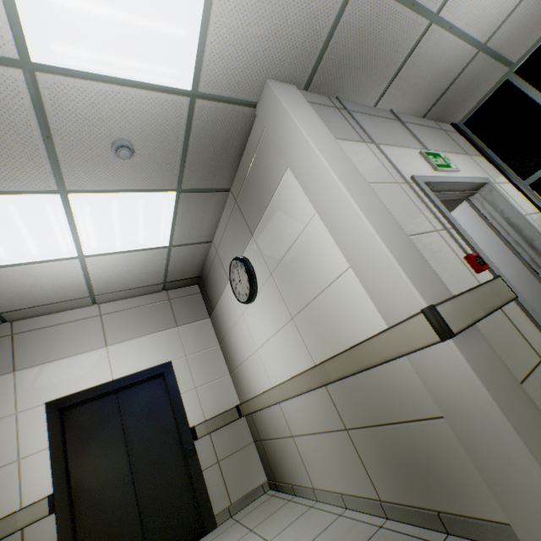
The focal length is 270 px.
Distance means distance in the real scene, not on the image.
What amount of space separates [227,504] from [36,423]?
253cm

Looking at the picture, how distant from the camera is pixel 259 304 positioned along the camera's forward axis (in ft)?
10.1

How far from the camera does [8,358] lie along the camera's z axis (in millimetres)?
3410

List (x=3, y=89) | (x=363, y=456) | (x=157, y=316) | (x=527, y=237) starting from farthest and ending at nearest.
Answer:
1. (x=157, y=316)
2. (x=527, y=237)
3. (x=363, y=456)
4. (x=3, y=89)

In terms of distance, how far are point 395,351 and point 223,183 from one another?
7.93 feet

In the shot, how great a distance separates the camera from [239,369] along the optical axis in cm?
394

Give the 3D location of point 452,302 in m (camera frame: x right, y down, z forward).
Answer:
(1.02, 0.18, 1.52)

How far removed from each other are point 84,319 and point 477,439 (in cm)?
457

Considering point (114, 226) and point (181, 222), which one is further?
point (181, 222)

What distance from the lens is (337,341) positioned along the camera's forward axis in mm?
2105

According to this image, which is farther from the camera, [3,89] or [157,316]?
[157,316]

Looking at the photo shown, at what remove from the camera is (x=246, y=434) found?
3969 mm

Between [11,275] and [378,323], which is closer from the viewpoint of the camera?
[378,323]

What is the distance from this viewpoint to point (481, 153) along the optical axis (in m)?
3.67

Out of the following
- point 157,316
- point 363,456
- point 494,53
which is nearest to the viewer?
point 363,456

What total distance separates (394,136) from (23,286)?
4.42m

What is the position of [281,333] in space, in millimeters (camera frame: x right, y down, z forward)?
(109, 650, 2793)

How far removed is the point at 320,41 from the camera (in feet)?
7.11

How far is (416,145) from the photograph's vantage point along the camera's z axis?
2.87m

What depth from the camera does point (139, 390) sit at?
3855mm

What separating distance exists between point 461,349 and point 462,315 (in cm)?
21

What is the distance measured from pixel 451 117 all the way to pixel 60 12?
4.42 metres

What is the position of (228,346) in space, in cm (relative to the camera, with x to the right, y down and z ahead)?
(-64, 116, 415)
